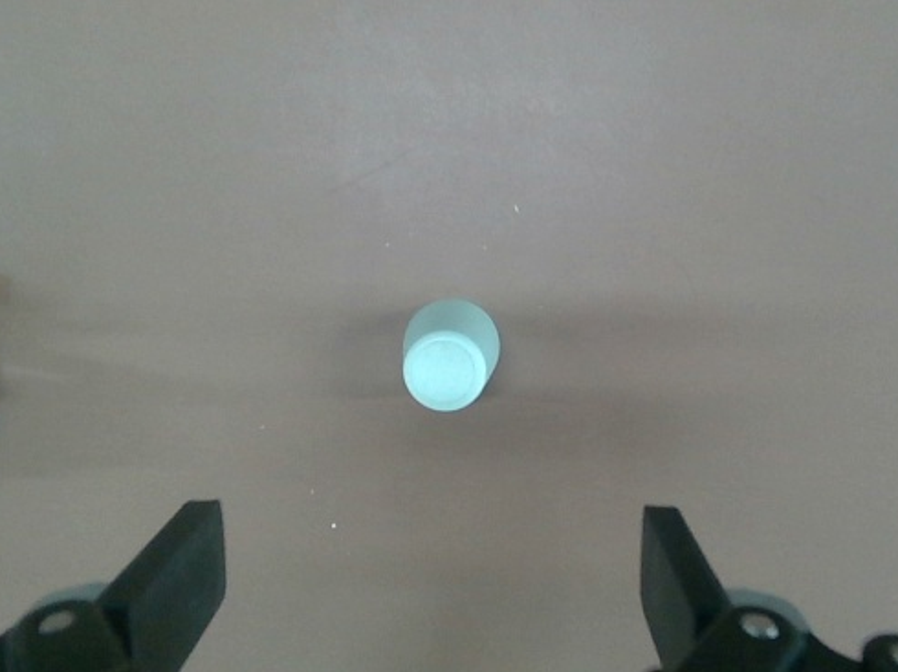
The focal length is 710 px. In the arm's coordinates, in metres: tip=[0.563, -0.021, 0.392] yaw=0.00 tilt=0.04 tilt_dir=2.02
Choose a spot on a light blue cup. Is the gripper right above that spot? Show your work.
Light blue cup: pixel (451, 336)
Spot straight below the gripper: (477, 300)
Error right in the image ≈ -0.015 m
Error up in the image ≈ -0.013 m
Image right, in the arm's axes = (cos(yaw), sin(yaw)) = (cos(0.00), sin(0.00)) = (1.000, 0.000)
Image up, in the arm's axes = (-sin(yaw), cos(yaw)) = (0.000, 1.000)
Move = error right × image right + error up × image up = -0.015 × (1.000, 0.000) + (-0.013) × (0.000, 1.000) = (-0.015, -0.013) m
New position = tip + move = (0.563, -0.021) + (-0.015, -0.013) = (0.548, -0.034) m
Length of the move = √((-0.015)² + (-0.013)²) = 0.01985 m
Lined up (within 0.02 m)? 0.01985 < 0.02, so yes
